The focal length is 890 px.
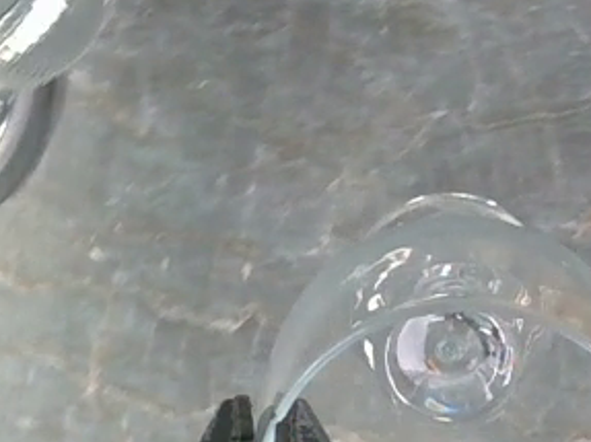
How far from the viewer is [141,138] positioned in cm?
35.1

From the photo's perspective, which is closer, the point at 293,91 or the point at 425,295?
the point at 425,295

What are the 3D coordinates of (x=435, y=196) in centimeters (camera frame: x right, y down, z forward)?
(5.5, -0.9, 35.4)

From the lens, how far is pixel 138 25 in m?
0.35

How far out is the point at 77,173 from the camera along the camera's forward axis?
0.35 metres

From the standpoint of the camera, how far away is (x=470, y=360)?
197mm

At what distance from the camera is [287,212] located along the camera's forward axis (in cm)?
35.4

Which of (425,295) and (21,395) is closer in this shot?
(425,295)

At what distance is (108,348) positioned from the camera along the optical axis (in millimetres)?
355

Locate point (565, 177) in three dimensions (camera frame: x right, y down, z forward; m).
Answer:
(0.106, -0.016, 0.356)

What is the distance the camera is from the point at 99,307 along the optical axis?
1.161 ft

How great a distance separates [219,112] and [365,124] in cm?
5.7

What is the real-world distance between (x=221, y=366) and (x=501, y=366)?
17.9 centimetres

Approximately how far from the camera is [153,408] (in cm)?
35.6

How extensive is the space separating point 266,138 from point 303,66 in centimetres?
3.1

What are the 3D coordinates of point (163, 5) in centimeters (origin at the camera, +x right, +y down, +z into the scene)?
(-5.1, -8.2, 34.9)

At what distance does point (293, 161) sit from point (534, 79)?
9.9 centimetres

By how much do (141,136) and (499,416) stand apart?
204mm

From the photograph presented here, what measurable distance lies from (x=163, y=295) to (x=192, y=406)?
0.05 meters

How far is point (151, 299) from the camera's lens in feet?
1.16
